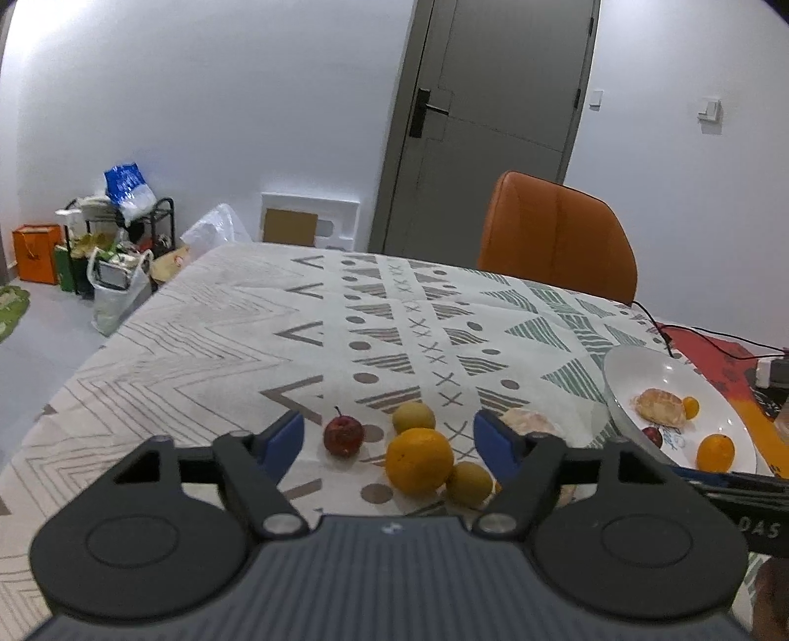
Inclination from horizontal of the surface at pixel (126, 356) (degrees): 0
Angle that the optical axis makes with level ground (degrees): 29
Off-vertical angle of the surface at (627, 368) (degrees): 50
